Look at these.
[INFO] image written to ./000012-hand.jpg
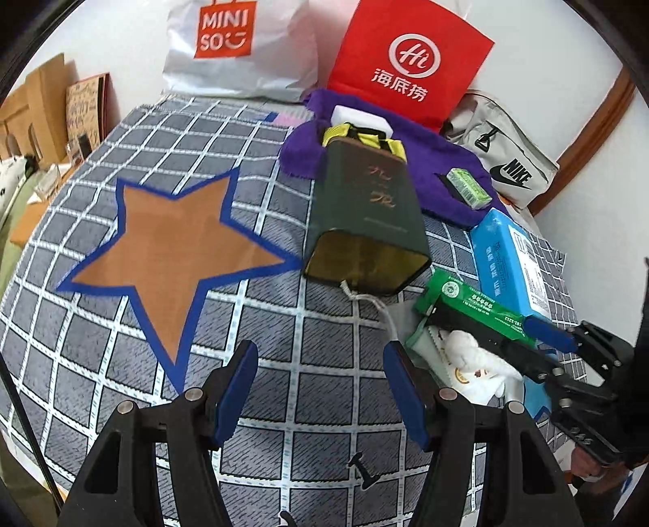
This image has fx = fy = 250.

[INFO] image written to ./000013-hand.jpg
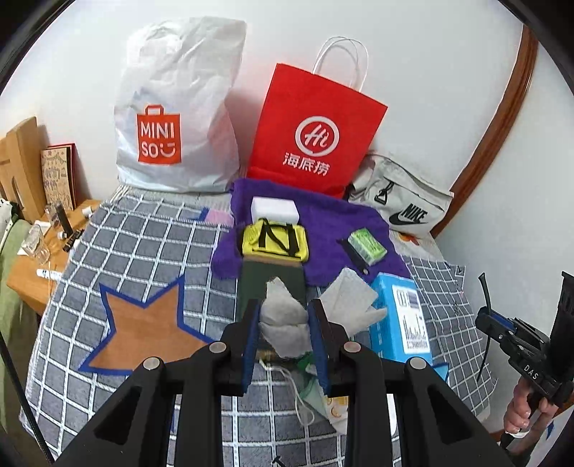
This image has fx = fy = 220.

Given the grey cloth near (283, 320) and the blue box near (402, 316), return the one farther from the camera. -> the blue box
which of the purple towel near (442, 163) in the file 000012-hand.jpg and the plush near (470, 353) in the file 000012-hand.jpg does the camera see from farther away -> the purple towel
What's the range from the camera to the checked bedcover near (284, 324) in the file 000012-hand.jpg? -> about 6.5 inches
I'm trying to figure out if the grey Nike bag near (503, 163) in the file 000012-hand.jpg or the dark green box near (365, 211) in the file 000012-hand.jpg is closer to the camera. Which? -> the dark green box
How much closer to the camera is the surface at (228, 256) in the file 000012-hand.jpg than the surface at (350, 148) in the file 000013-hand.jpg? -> 8.9 inches
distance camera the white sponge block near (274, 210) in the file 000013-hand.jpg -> about 14.9 inches
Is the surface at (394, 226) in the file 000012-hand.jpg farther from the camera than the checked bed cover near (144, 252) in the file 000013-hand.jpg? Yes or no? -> no
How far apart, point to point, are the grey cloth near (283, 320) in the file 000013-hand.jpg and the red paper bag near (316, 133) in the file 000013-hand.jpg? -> about 14.6 inches
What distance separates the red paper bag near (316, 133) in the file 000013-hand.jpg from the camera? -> about 14.7 inches
